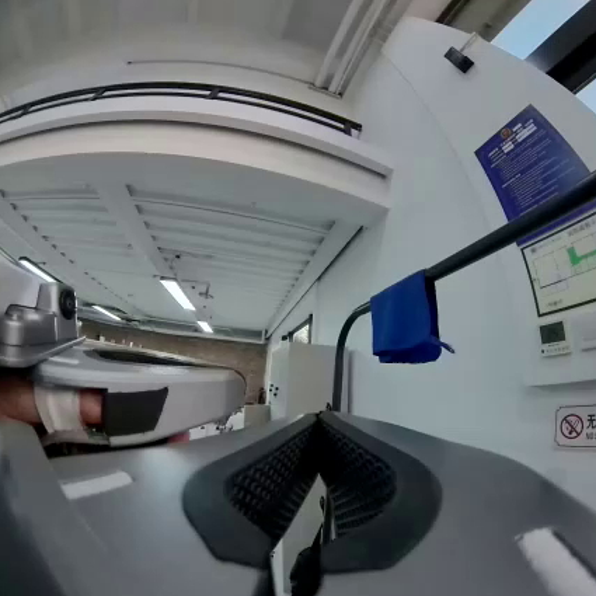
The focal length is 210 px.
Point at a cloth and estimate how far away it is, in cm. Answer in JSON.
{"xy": [404, 319], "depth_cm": 34.0}
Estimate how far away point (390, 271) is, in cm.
115.0
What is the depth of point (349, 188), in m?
1.139
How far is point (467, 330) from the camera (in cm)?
66.6
